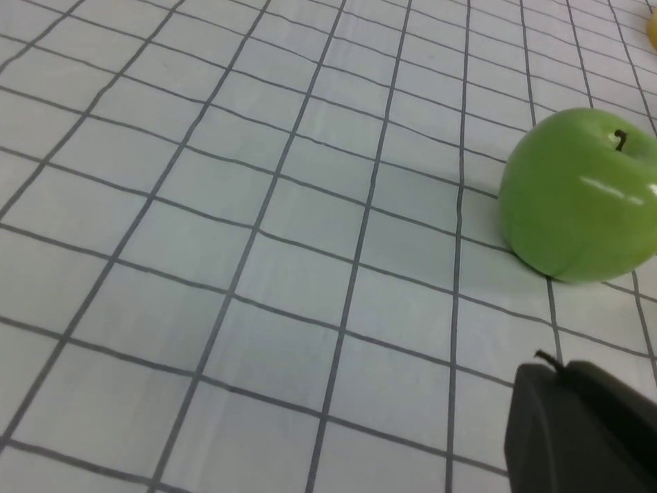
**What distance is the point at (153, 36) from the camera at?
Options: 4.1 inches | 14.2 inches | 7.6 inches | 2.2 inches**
14.2 inches

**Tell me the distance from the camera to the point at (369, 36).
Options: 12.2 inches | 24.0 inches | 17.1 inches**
17.1 inches

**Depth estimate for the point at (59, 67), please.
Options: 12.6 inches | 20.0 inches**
12.6 inches

